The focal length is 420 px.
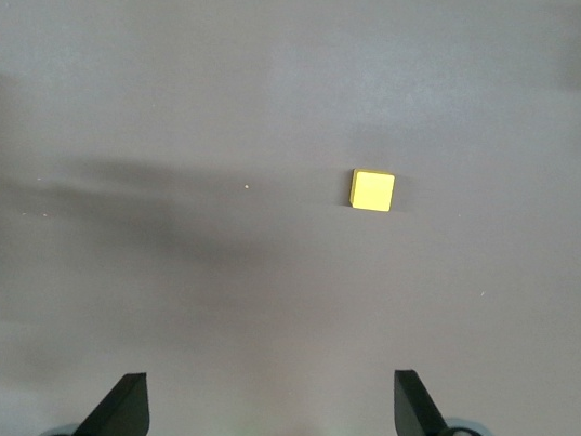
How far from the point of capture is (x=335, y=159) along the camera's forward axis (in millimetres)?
595

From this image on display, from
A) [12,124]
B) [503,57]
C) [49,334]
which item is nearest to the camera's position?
[503,57]

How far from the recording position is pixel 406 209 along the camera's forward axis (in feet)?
1.979

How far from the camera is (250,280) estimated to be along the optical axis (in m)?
0.645

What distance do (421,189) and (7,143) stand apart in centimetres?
61.1

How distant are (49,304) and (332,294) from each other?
1.508 ft

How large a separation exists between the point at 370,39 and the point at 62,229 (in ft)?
1.750

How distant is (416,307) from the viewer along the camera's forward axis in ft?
2.084

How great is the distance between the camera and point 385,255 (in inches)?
24.45

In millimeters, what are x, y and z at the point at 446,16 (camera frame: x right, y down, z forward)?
(203, -262, 544)

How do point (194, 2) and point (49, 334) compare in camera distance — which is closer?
point (194, 2)

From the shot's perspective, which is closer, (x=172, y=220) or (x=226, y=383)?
(x=172, y=220)

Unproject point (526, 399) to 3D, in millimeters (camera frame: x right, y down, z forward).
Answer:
(381, 294, 657)

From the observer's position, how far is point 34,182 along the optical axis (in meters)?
0.636

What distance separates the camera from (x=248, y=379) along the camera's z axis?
68.5 cm

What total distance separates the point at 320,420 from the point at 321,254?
0.958 ft

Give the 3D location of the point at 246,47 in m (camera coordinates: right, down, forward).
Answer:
(-0.060, -0.231, 0.571)

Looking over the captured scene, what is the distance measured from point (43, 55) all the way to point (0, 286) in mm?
371

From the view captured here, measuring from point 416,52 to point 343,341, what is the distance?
17.16 inches

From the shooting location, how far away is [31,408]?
731 millimetres

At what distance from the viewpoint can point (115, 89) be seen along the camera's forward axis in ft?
1.954

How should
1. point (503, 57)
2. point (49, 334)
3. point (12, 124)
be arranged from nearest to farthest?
point (503, 57)
point (12, 124)
point (49, 334)

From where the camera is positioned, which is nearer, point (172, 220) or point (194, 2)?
point (194, 2)
